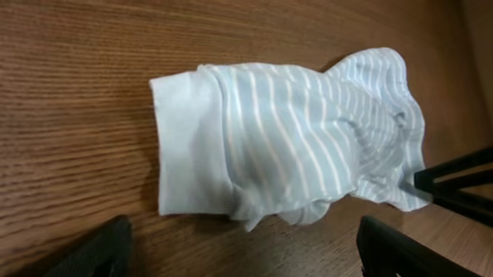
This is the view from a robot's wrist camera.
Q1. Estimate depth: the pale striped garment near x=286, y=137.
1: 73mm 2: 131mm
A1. 2: 131mm

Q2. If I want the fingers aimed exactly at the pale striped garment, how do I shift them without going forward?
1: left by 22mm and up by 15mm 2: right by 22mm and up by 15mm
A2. 2: right by 22mm and up by 15mm

